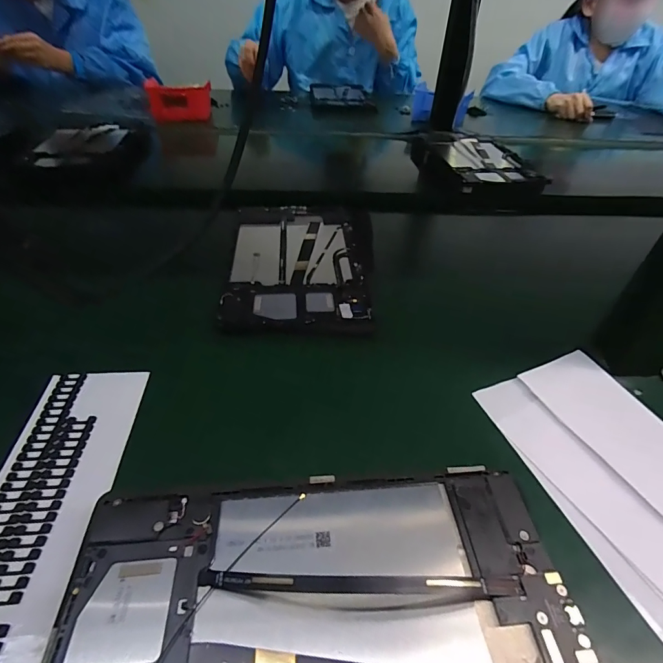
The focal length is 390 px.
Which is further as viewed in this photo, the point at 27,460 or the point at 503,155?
the point at 503,155

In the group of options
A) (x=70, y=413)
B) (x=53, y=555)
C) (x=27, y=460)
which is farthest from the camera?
(x=70, y=413)

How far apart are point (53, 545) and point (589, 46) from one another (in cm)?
154.0

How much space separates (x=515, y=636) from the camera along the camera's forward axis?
0.592 feet

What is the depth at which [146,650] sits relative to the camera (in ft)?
0.570

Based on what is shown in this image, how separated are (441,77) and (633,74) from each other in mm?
726

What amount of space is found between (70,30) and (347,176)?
82.2cm

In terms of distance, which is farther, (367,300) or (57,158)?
(57,158)

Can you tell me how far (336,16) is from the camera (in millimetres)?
1051

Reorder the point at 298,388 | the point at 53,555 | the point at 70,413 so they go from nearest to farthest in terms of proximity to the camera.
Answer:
the point at 53,555
the point at 70,413
the point at 298,388

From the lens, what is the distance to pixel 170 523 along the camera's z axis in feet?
0.692

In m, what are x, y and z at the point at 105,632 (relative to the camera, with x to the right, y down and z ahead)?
(-0.103, 0.138, 0.178)

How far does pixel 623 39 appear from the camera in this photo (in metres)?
1.060

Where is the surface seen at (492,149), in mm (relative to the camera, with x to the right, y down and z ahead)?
(297, -335, 718)

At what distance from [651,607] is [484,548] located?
0.100 metres

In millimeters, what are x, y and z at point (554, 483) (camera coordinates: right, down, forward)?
(150, 103, 263)

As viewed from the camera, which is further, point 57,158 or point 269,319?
point 57,158

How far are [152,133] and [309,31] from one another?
2.005 ft

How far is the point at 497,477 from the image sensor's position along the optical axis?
23.4 cm

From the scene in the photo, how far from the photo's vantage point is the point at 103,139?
67.0 centimetres

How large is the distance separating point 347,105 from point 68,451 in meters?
0.968

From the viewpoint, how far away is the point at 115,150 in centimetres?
65.7

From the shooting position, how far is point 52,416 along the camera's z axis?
287 mm
